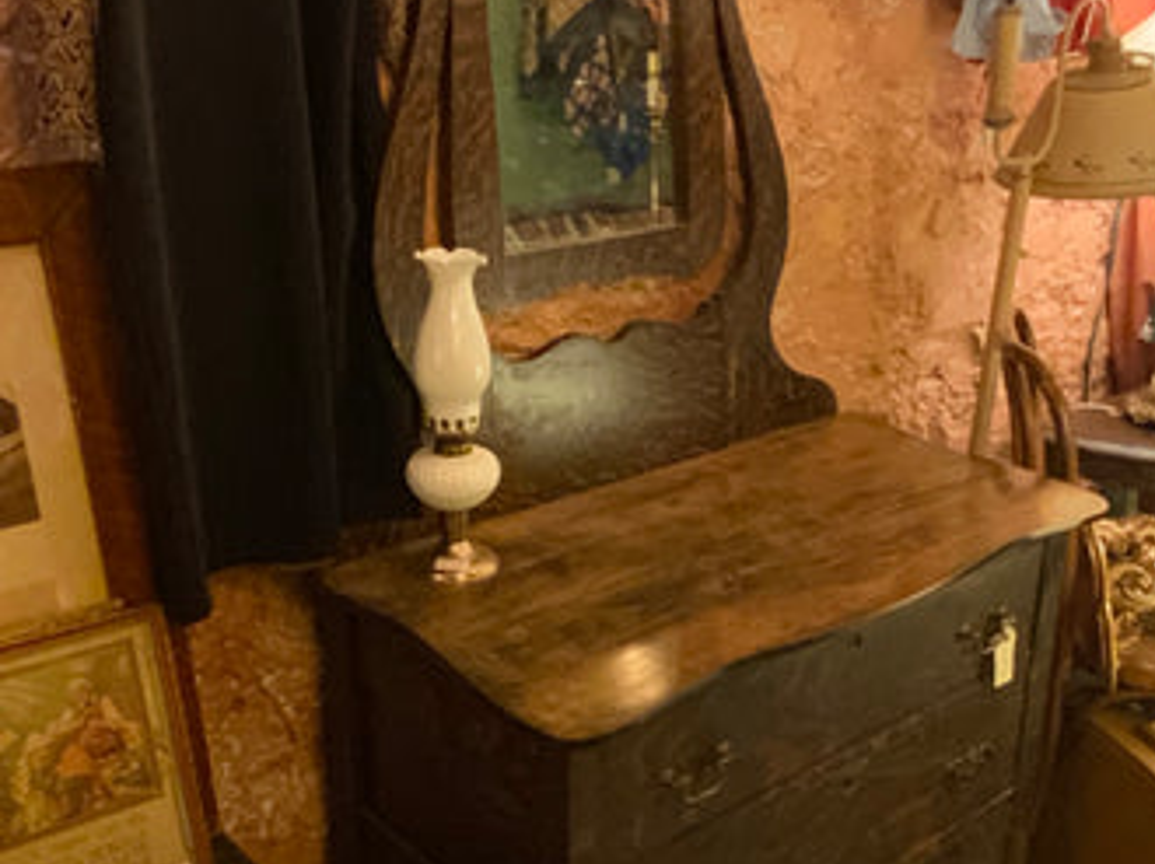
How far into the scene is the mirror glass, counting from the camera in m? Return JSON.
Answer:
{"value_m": 2.02}
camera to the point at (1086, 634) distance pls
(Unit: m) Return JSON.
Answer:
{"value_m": 2.41}
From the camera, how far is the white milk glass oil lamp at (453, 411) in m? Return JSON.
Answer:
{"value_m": 1.88}
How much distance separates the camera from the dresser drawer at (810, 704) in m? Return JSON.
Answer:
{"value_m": 1.89}
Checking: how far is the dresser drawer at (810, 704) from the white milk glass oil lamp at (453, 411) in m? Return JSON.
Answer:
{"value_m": 0.45}
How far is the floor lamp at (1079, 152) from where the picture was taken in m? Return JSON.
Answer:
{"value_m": 2.26}
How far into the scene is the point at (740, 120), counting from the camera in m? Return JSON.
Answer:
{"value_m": 2.20}
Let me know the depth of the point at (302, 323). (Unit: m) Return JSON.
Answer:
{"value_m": 1.82}
